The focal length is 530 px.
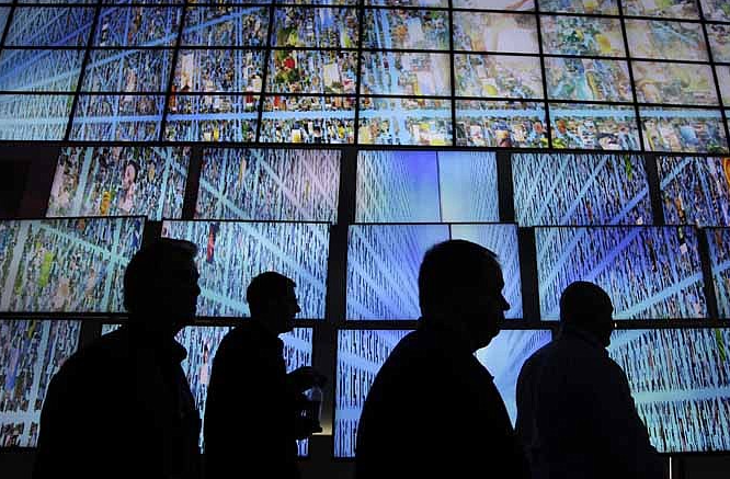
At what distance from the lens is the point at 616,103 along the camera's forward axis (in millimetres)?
4648

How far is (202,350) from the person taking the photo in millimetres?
3727

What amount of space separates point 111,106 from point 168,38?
83 centimetres

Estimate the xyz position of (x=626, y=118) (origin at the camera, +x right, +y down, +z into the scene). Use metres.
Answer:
(2.27, -1.05, 4.61)

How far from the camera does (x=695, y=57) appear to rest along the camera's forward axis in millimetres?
4907

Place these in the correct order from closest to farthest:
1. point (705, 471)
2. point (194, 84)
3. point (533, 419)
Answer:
point (533, 419) < point (705, 471) < point (194, 84)

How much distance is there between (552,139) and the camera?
448 cm

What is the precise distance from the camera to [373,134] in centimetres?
446

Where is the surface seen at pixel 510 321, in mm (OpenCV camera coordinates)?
(1049, 594, 3827)

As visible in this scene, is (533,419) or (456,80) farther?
(456,80)

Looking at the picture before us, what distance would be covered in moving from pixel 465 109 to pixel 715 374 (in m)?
2.75

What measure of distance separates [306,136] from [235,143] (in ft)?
1.94

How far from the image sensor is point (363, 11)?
4885mm

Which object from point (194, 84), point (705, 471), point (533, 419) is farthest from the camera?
point (194, 84)

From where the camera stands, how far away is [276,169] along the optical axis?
4.33m

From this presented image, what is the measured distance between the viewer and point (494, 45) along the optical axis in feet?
15.8

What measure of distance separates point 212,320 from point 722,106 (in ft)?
15.5

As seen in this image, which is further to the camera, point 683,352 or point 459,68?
point 459,68

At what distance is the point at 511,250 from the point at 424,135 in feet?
3.98

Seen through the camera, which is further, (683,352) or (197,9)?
(197,9)

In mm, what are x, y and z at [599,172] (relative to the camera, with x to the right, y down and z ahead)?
(1919, -548, 4347)

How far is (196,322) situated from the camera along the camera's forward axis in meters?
3.77

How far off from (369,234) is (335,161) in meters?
0.74
